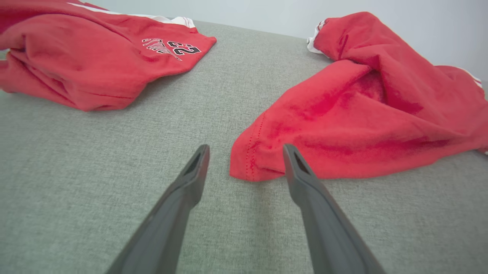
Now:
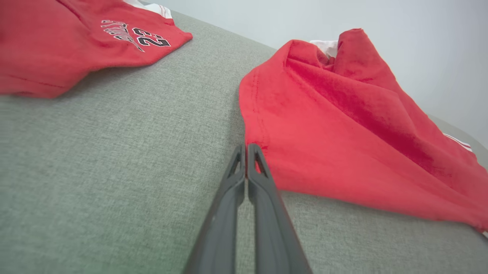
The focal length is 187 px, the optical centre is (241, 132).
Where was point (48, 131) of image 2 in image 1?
[127, 134]
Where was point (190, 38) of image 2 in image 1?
[214, 41]
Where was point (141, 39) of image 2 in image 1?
[176, 49]
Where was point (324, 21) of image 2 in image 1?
out of view
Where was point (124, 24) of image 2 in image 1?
[160, 40]
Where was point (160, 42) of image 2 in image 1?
[191, 49]
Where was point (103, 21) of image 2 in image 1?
[143, 40]
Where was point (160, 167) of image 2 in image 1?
[217, 150]
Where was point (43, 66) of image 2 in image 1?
[115, 83]
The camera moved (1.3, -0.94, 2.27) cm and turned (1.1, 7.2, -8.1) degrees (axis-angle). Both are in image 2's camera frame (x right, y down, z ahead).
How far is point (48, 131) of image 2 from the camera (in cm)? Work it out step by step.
In image 1: (127, 134)
Lens distortion: too large to triangulate
Depth ≈ 11.2 cm
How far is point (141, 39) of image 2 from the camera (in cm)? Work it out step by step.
In image 1: (176, 49)
Lens distortion: small
Without the rotation = (176, 49) rotated by (-1.1, -7.2, 8.1) degrees = (162, 39)
Parallax in x = 162 - 141 = 21 px
Pixels from centre = 162 - 241 = -79 px
Depth = (focal length × move right - pixels from centre × move ahead) / parallax = (187 × 1.3 - (-79) × 2.27) / 21 = (243.1 - (-179.33)) / 21 = 422.43 / 21 = 20.1 cm
